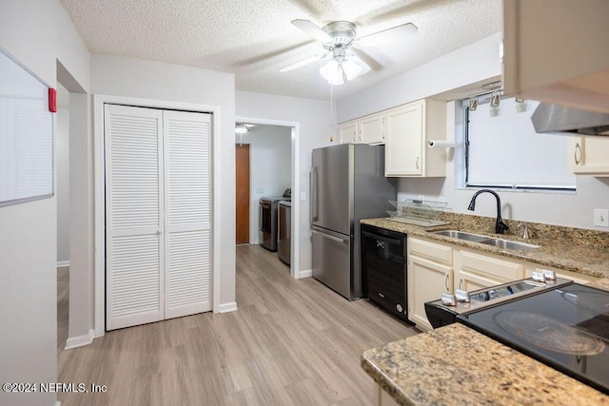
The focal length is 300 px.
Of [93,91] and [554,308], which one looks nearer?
[554,308]

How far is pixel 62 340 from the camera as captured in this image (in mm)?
2455

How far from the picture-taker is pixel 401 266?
2758mm

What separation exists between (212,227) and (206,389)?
148 centimetres

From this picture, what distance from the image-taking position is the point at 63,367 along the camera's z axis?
212 centimetres

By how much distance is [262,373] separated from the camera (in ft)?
6.84

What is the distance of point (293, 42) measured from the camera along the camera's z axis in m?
2.38

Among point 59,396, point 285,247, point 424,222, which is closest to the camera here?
point 59,396

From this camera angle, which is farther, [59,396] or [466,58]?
[466,58]

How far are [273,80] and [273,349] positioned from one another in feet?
8.84

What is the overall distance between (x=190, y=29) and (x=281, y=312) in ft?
8.58

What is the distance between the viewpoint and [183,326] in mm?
2736

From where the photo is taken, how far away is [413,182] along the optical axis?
134 inches

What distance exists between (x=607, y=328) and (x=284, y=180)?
5.82m

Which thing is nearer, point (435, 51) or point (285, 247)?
point (435, 51)

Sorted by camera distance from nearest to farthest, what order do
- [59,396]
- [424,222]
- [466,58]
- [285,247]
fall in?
[59,396]
[466,58]
[424,222]
[285,247]

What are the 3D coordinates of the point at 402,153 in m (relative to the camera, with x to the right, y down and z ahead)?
(1.03, -0.52, 3.15)

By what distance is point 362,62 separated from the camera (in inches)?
91.5

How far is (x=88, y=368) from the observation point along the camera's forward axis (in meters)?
2.12

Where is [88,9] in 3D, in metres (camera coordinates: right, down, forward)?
(-1.39, -1.25, 1.91)

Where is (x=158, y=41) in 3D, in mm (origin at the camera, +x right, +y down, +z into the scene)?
(-1160, -1285, 2361)

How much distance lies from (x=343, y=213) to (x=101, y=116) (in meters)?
2.48

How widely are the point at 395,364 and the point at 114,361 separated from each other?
2351 millimetres
